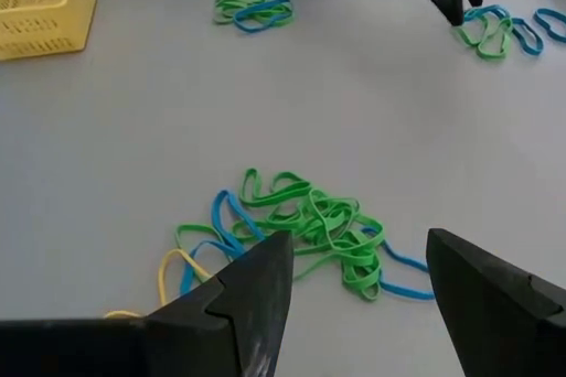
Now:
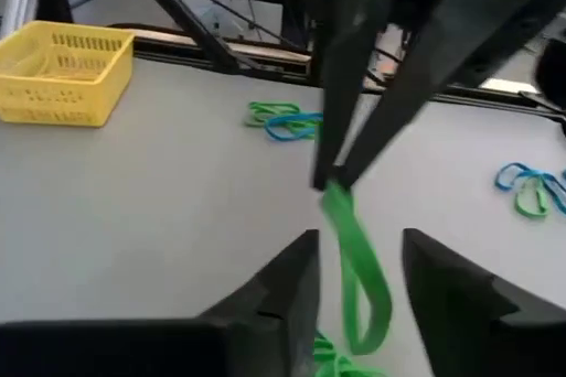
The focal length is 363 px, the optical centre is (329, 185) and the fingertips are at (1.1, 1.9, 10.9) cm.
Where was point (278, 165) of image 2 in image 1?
[252, 61]
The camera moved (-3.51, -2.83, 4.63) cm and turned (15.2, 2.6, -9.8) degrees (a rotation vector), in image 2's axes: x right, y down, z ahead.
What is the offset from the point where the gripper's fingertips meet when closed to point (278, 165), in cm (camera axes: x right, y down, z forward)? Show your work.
In image 1: (252, 61)
Lens distortion: small
Without the rotation = (252, 61) rotated by (-15.2, -2.6, 9.8) degrees = (253, 149)
Disparity in x = 253 − 278 = -25 px
Pixels from centre = 253 − 329 = -76 px
Depth = (focal length × move right − pixels from centre × move ahead) / disparity = (363 × (-3.51) − (-76) × 4.63) / (-25) = (-1274.13 − (-351.88)) / (-25) = -922.25 / (-25) = 36.9 cm
Right of the camera = (x − centre x) × depth / focal length = (278 − 329) × 36.9 / 363 = -5.2 cm
Down from the camera = (y − centre y) × depth / focal length = (165 − 185) × 36.9 / 363 = -2.0 cm
From the fingertips = (right, down, depth) − fingertips = (-5.2, -2.0, 36.9) − (1.1, 1.9, 10.9) = (-6.3, -3.9, 26.0) cm
Between the fingers? no
